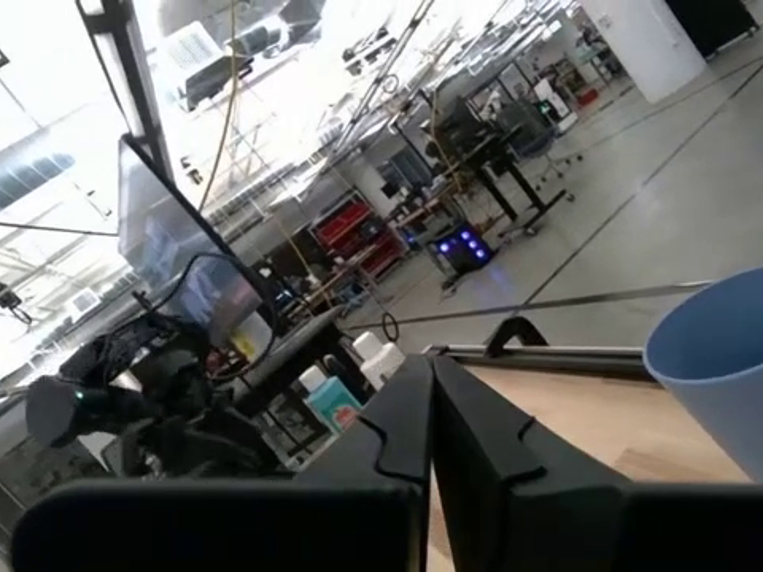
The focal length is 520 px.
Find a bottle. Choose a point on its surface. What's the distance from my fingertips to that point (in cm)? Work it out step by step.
Where the fingertips would meet: at (433, 376), depth ≈ 10.9 cm
Bottle: at (383, 358), depth ≈ 58.4 cm
Forward = object depth - fingertip depth = 58.4 - 10.9 = 47.5 cm
Right of the fingertips ≈ -0.9 cm
Down from the fingertips ≈ 6.0 cm
Total distance = √(forward² + right² + down²) = √(47.5² + (-0.9)² + 6.0²) = 47.9 cm
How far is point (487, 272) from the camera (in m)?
4.849
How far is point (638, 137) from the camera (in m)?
5.170
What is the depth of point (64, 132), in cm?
369.6
